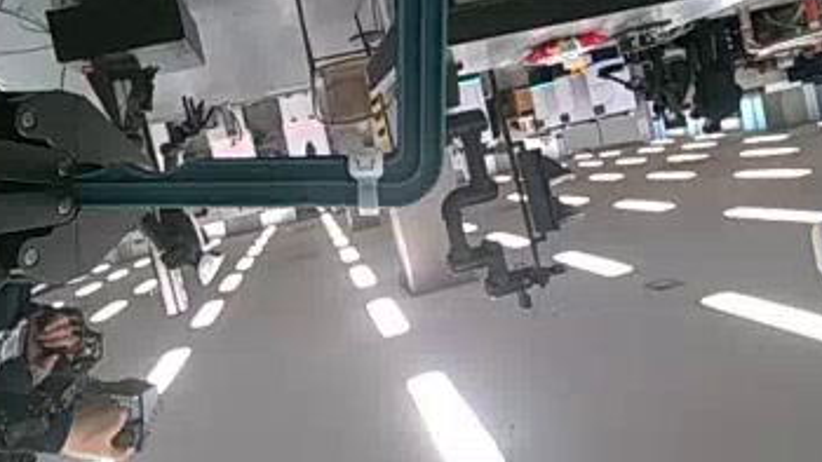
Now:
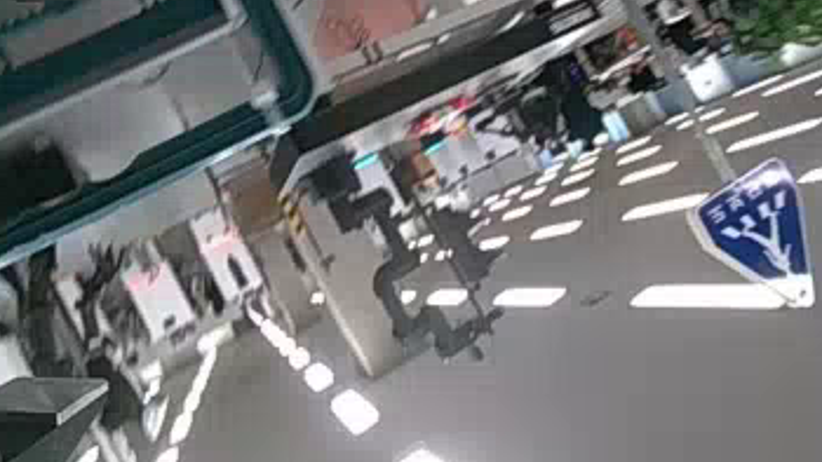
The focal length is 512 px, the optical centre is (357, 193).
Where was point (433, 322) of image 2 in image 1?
[491, 258]
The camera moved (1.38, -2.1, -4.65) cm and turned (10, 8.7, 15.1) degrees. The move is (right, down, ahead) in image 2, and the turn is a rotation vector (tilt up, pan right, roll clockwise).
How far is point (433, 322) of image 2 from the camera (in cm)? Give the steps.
Same point in image 1: (491, 258)
Lens distortion: small
Without the rotation = (491, 258) rotated by (-10, -8.7, -15.1) degrees = (438, 320)
Disparity in x = 438 - 433 = 5 px, too small to triangulate
Depth ≈ 177.1 cm
